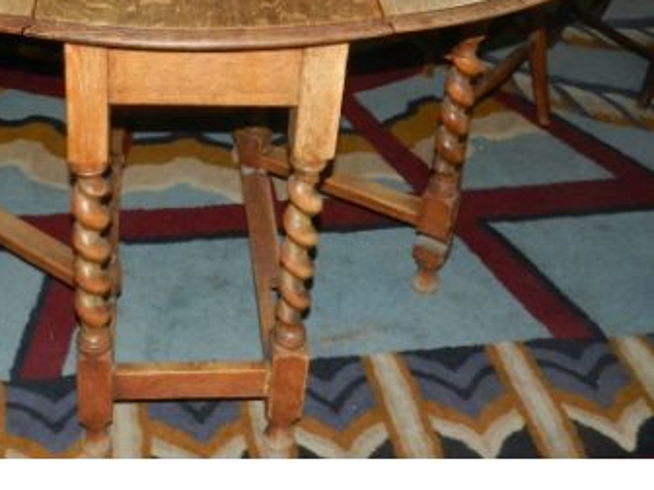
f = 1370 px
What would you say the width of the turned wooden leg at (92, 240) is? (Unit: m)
About 0.059 metres, judging by the image.
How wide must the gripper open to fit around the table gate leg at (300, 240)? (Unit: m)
Approximately 0.053 metres.
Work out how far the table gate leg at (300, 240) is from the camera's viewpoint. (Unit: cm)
Estimated at 230.7 centimetres.
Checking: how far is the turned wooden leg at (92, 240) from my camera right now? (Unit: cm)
That's 230.9 centimetres.
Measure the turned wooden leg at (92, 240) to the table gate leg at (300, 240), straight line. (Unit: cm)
It's about 35.1 centimetres.
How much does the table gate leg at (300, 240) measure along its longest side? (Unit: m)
Best guess, 0.683 metres.
